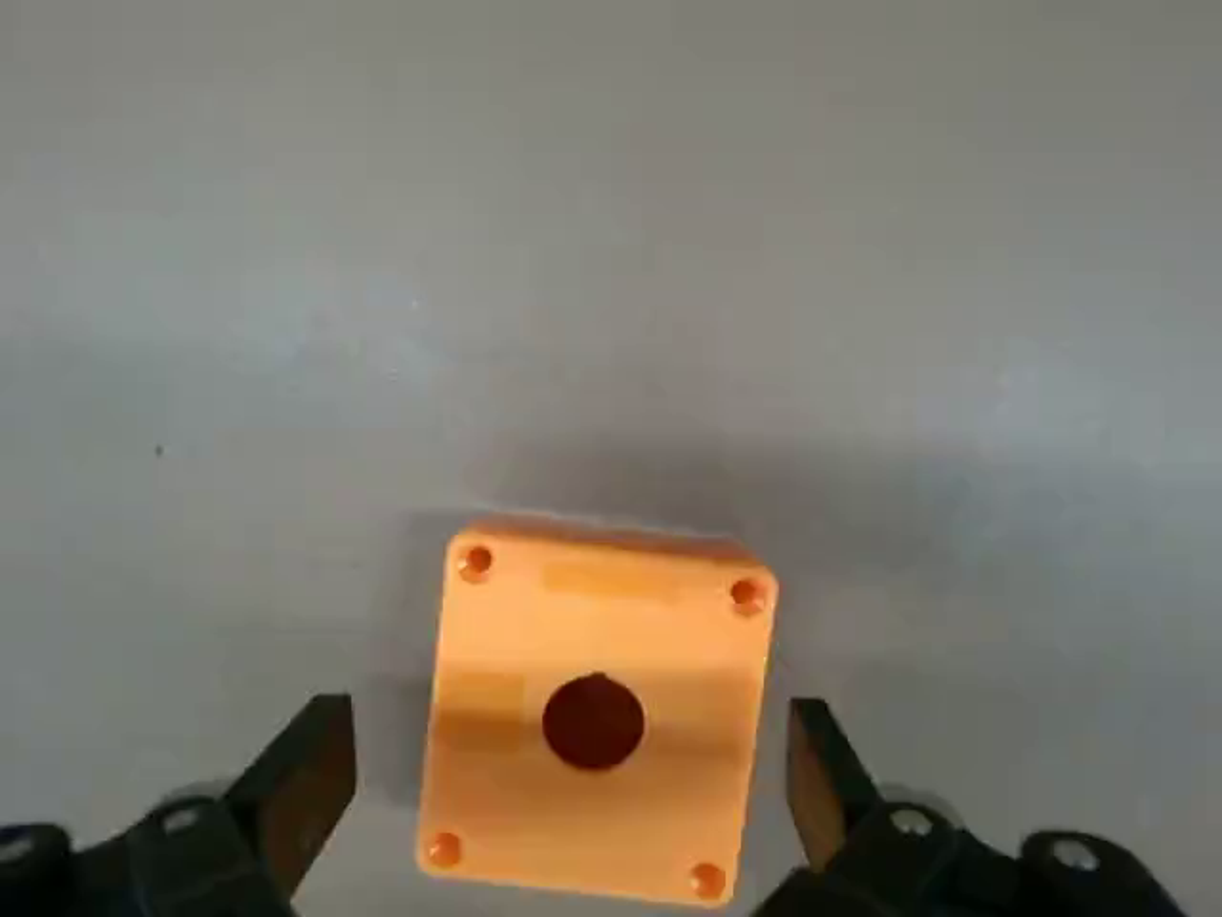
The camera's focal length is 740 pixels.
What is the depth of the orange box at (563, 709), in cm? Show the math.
True span ≈ 6.9 cm
Endpoints: (431, 696), (754, 729)
Apparent span = √((754 − 431)² + (729 − 696)²) = 325 px
Distance from the camera = focal length × true span / apparent span = 740 × 6.9 / 325 = 15.7 cm
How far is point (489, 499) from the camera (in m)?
0.186
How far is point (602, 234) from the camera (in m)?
0.183
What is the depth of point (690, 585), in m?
0.156
